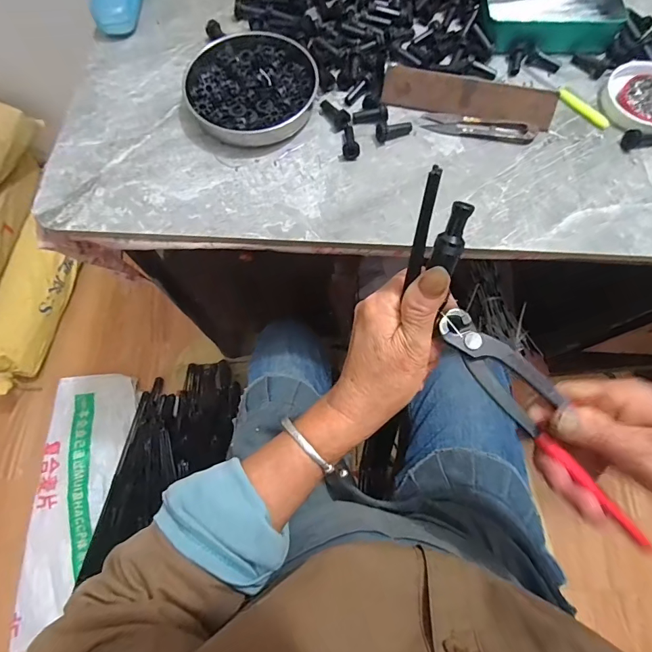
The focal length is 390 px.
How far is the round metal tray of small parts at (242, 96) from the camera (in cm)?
42.3
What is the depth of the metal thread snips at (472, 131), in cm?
42.0
